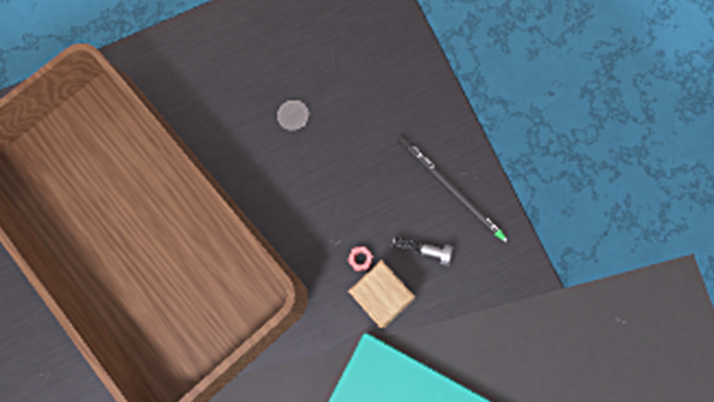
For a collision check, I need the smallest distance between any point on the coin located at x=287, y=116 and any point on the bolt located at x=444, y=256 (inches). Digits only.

4.6

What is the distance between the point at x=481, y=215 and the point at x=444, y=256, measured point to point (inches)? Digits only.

1.7

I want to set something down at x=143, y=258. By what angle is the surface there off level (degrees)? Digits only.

0

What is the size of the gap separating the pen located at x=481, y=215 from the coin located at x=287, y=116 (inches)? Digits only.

2.9

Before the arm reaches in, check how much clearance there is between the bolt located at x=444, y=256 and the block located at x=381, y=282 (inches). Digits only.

0.6

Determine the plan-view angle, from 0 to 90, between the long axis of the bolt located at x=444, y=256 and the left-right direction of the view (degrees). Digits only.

16

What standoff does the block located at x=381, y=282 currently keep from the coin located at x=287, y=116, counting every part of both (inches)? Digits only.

5.1

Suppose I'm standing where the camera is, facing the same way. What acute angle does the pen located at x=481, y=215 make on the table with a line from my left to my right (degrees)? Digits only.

46

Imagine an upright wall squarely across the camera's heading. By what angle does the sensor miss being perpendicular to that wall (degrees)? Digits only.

13

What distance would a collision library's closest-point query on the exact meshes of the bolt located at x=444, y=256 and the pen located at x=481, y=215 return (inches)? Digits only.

1.1

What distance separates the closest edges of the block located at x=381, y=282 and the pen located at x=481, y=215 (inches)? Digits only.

2.9

